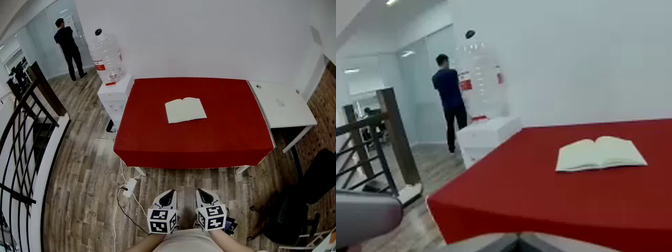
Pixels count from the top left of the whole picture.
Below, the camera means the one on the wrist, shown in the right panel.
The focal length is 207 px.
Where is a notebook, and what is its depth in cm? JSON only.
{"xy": [601, 152], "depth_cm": 70.6}
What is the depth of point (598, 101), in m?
1.088
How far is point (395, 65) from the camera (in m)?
4.631
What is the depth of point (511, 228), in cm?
53.5
